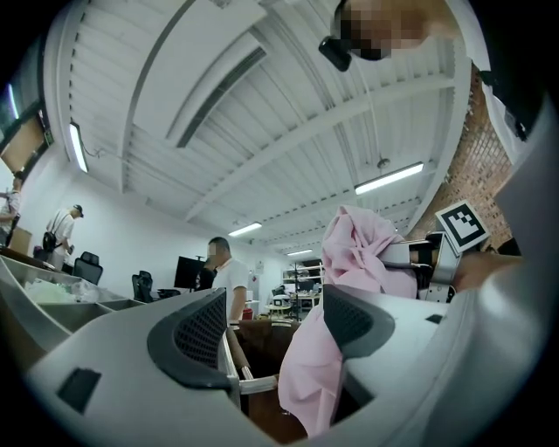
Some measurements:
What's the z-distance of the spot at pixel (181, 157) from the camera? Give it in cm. 170.5 cm
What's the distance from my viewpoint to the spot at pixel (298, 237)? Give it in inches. 187.2 in
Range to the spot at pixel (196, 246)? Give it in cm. 335.2 cm
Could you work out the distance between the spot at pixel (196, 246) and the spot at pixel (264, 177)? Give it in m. 2.748 m
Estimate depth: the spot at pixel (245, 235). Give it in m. 4.884 m
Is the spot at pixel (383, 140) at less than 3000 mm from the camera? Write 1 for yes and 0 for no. 1
